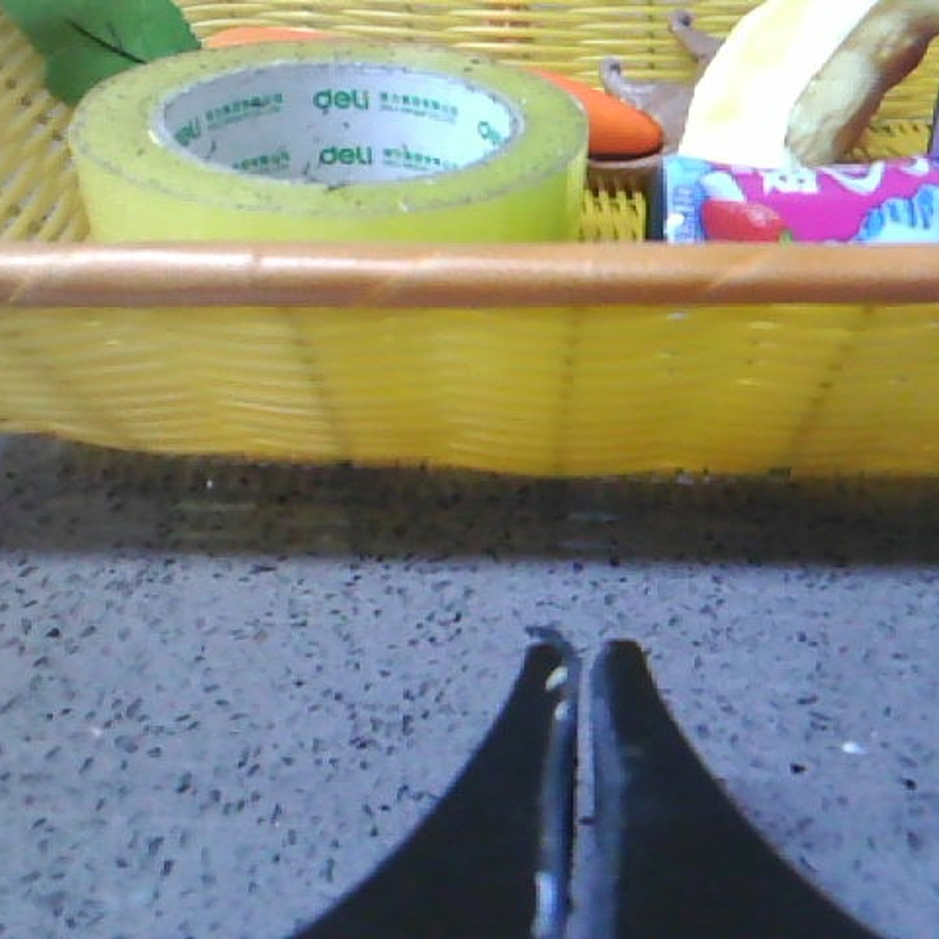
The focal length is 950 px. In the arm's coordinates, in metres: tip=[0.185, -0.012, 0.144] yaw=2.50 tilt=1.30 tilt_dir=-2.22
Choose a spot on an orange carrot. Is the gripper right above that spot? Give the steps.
Orange carrot: pixel (623, 132)
Spot straight below the gripper: (584, 879)
Offset right in the picture: about 0.018 m
Offset up in the picture: about 0.233 m
Picture right, in the arm's axes = (cos(yaw), sin(yaw)) = (cos(2.50), sin(2.50)) = (-0.801, 0.598)
Picture up, in the arm's axes = (-sin(yaw), cos(yaw)) = (-0.598, -0.801)
Move = offset right * picture right + offset up * picture up = 0.018 * (-0.801, 0.598) + 0.233 * (-0.598, -0.801) = (-0.154, -0.176) m
New position = tip + move = (0.185, -0.012) + (-0.154, -0.176) = (0.031, -0.188) m
Distance to move = sqrt((-0.154)^2 + (-0.176)^2) = 0.234 m
Lined up (within 0.02 m)? 0.234 >= 0.02, so no
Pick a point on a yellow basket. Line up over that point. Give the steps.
Yellow basket: pixel (597, 357)
Spot straight below the gripper: (584, 879)
Offset right in the picture: about 0.002 m
Offset up in the picture: about 0.055 m
Picture right, in the arm's axes = (cos(yaw), sin(yaw)) = (cos(2.50), sin(2.50)) = (-0.801, 0.598)
Picture up, in the arm's axes = (-sin(yaw), cos(yaw)) = (-0.598, -0.801)
Move = offset right * picture right + offset up * picture up = 0.002 * (-0.801, 0.598) + 0.055 * (-0.598, -0.801) = (-0.034, -0.043) m
New position = tip + move = (0.185, -0.012) + (-0.034, -0.043) = (0.151, -0.055) m
Distance to move = sqrt((-0.034)^2 + (-0.043)^2) = 0.055 m
Lined up to begin with (within 0.02 m)? 0.055 >= 0.02, so no
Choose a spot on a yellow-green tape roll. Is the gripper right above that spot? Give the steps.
Yellow-green tape roll: pixel (274, 141)
Spot straight below the gripper: (584, 879)
Offset right in the picture: about -0.077 m
Offset up in the picture: about 0.175 m
Picture right, in the arm's axes = (cos(yaw), sin(yaw)) = (cos(2.50), sin(2.50)) = (-0.801, 0.598)
Picture up, in the arm's axes = (-sin(yaw), cos(yaw)) = (-0.598, -0.801)
Move = offset right * picture right + offset up * picture up = -0.077 * (-0.801, 0.598) + 0.175 * (-0.598, -0.801) = (-0.043, -0.186) m
New position = tip + move = (0.185, -0.012) + (-0.043, -0.186) = (0.142, -0.198) m
Distance to move = sqrt((-0.043)^2 + (-0.186)^2) = 0.191 m
Lined up (within 0.02 m)? 0.191 >= 0.02, so no
